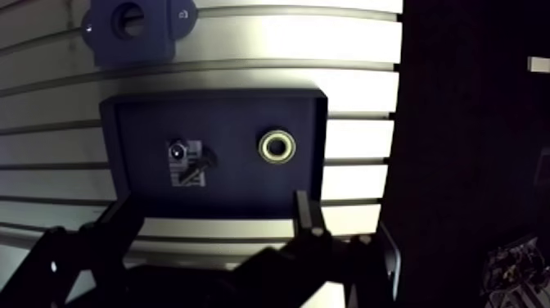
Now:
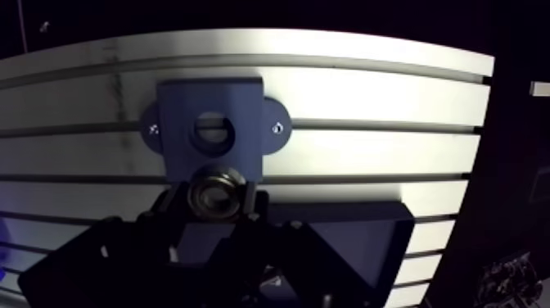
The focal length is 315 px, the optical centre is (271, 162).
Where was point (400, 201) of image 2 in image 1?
[319, 89]
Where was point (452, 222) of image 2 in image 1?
[390, 123]
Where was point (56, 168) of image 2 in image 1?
[21, 79]
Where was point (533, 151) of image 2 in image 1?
[534, 129]
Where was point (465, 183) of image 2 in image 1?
[396, 74]
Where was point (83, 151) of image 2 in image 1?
[41, 60]
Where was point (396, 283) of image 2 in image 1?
[340, 199]
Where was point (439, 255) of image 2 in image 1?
[385, 166]
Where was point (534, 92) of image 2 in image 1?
[532, 68]
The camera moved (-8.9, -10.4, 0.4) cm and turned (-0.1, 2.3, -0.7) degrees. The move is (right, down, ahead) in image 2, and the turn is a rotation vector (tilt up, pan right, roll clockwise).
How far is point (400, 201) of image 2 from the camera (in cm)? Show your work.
Match in image 1: (319, 89)
Lens distortion: too large to triangulate
Estimated depth ~ 28.4 cm
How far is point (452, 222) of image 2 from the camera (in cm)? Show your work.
Match in image 1: (390, 123)
Lens distortion: too large to triangulate
Estimated depth ~ 30.2 cm
